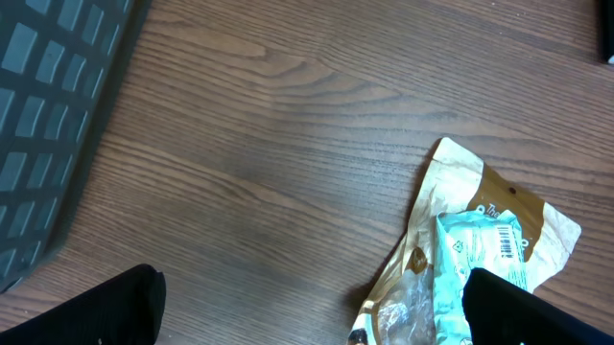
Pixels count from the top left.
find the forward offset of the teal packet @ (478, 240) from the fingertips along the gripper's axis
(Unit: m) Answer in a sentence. Ignoring sideways offset, the teal packet @ (478, 240) is ahead of the fingertips along the approach axis by 0.121 meters.
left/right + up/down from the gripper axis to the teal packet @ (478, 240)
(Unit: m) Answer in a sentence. The in-plane displacement from the gripper axis to the teal packet @ (478, 240) amounts to 0.131 meters right and 0.078 meters down.
